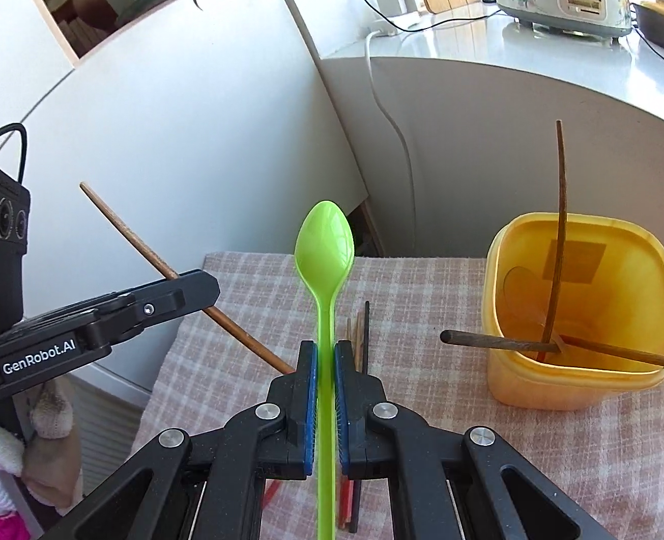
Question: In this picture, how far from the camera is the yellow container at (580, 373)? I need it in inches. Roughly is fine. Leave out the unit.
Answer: 5

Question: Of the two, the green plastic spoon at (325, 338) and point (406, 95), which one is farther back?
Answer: point (406, 95)

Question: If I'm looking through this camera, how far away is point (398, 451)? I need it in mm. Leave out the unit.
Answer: 61

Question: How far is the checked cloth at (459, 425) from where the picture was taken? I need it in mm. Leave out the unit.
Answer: 238

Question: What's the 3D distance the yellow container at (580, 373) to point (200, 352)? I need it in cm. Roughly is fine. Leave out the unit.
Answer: 41

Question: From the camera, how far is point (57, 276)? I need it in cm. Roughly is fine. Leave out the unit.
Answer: 32

